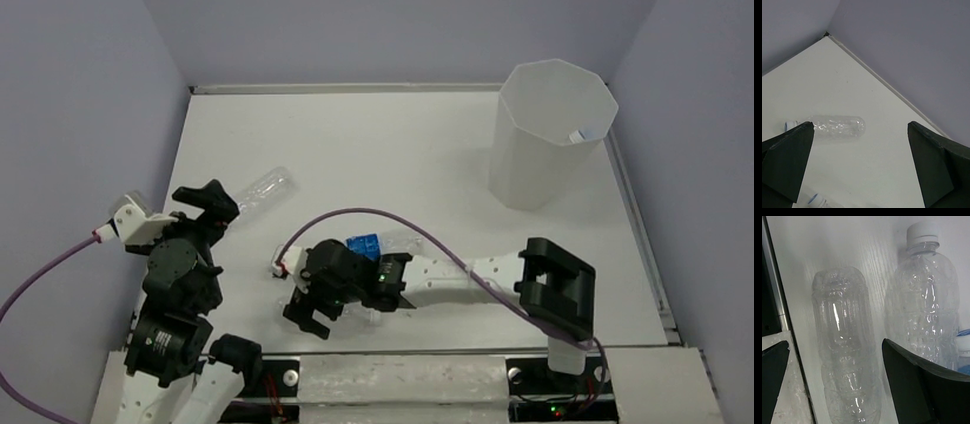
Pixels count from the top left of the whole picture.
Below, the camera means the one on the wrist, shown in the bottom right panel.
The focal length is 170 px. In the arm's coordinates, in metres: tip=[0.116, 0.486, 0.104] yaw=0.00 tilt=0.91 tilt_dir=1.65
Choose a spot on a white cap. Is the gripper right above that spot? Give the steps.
White cap: at (922, 233)
Where the gripper would land: (843, 337)
Error right in the image: about 0.091 m
Error up in the image: about 0.113 m
Image right, in the arm's axes = (cos(yaw), sin(yaw)) = (cos(0.00), sin(0.00)) = (1.000, 0.000)
Image up, in the arm's axes = (-sin(yaw), cos(yaw)) = (0.000, 1.000)
Move = error right * image right + error up * image up = 0.091 * (1.000, 0.000) + 0.113 * (0.000, 1.000) = (0.091, 0.113) m
Target = tip + move = (0.116, 0.486) + (0.091, 0.113) = (0.207, 0.599) m
Length of the move = sqrt(0.091^2 + 0.113^2) = 0.145 m
Lined up (within 0.02 m)? 0.145 >= 0.02, so no
